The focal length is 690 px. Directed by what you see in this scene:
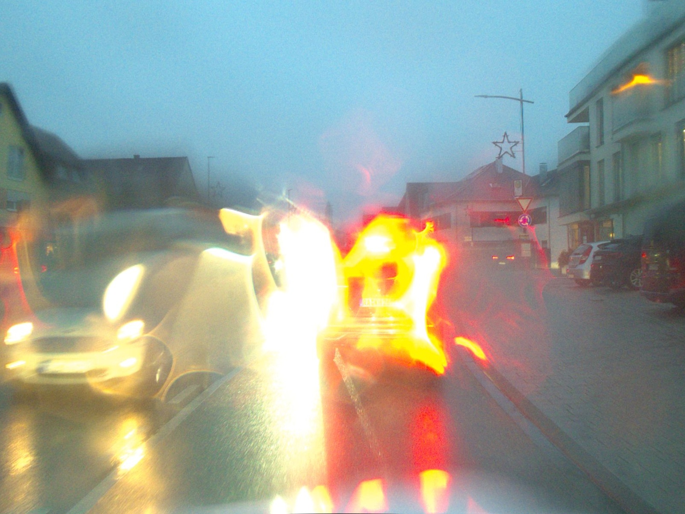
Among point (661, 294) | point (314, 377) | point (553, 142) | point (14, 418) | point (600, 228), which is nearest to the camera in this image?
point (14, 418)

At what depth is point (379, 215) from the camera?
9.18m

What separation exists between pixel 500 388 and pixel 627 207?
22635 millimetres

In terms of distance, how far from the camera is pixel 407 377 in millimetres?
8797

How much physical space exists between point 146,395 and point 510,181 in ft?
89.2

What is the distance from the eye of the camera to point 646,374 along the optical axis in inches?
330

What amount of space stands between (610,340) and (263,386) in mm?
6080

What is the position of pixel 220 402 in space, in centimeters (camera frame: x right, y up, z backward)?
(-126, -143, -714)

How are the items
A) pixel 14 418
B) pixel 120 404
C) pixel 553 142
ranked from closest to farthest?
pixel 14 418
pixel 120 404
pixel 553 142

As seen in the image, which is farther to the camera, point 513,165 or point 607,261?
point 513,165

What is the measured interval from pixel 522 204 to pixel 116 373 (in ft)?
89.6

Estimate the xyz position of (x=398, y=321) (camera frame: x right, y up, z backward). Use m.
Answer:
(0.73, -0.80, -8.97)

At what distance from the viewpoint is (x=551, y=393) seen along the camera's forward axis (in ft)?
24.7

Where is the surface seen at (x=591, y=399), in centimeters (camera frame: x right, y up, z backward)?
(257, -140, -714)

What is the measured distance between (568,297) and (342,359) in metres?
12.4

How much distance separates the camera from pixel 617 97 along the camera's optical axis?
34522 millimetres

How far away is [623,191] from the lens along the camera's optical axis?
3269 centimetres

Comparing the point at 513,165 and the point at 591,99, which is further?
the point at 591,99

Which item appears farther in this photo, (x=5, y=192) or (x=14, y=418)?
(x=5, y=192)

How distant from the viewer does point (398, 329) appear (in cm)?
895

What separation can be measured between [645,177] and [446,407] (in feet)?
87.5

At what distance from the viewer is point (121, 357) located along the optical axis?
7983 mm

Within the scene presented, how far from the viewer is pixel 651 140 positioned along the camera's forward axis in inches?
1162
